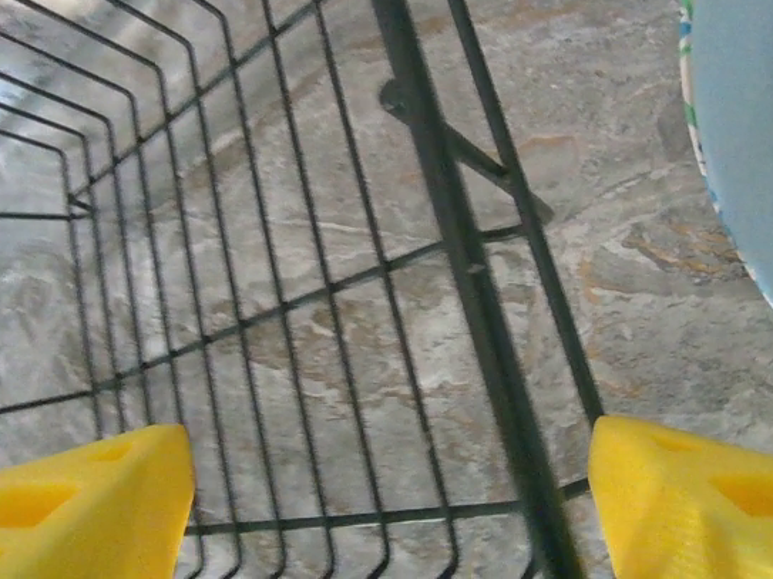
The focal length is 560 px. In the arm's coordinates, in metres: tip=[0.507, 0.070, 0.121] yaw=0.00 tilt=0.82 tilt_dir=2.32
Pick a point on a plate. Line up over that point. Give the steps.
Plate: pixel (760, 124)
Going straight down, the gripper lands at: (579, 379)
Gap right in the picture: about 0.054 m
Gap up in the picture: about 0.065 m
Picture right, in the arm's axes = (cos(yaw), sin(yaw)) = (cos(0.00), sin(0.00)) = (1.000, 0.000)
Picture up, in the arm's axes = (-sin(yaw), cos(yaw)) = (0.000, 1.000)
Move = gap right * picture right + gap up * picture up = 0.054 * (1.000, 0.000) + 0.065 * (0.000, 1.000) = (0.054, 0.065) m
New position = tip + move = (0.507, 0.070) + (0.054, 0.065) = (0.561, 0.135) m
Length of the move = sqrt(0.054^2 + 0.065^2) = 0.085 m
Lined up before moving (within 0.02 m)? 0.085 >= 0.02, so no
